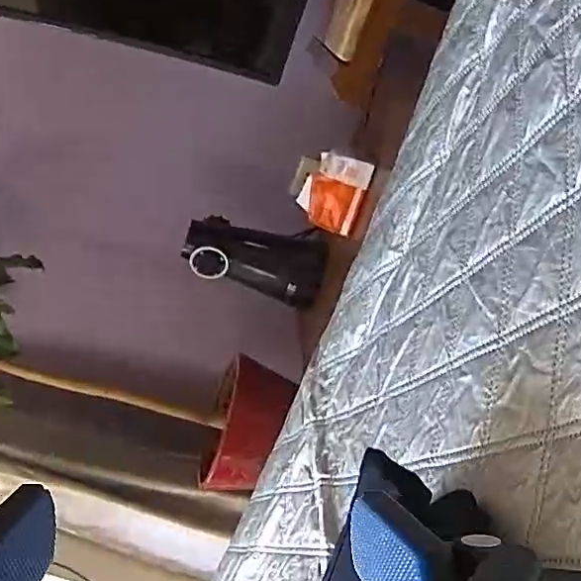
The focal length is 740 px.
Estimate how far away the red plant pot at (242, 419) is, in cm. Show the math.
True size ≈ 23.2 cm
Edge pixels: (224, 492), (266, 367)
Size in the image = √((266 - 224)² + (492 - 367)²) = 132 px
Distance = focal length × true size / size in the image = 740 × 23.2 / 132 = 130.1 cm
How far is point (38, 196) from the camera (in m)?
1.451
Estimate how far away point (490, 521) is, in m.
0.270
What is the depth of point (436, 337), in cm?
37.0
